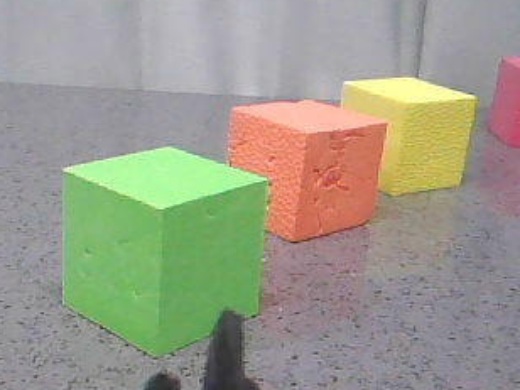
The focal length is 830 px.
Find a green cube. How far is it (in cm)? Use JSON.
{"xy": [166, 222], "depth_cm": 29.8}
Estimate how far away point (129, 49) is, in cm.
75.3
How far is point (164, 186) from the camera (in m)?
0.318
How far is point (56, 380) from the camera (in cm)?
29.8
